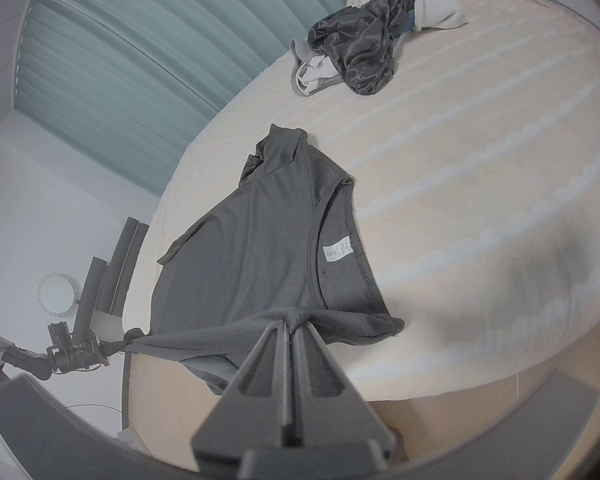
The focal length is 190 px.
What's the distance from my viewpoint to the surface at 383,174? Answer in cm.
About 21 cm.
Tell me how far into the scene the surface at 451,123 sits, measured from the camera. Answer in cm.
About 17 cm.
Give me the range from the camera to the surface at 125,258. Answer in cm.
About 171 cm.
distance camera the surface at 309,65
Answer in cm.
About 32 cm.
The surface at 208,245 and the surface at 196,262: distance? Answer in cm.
About 5 cm.
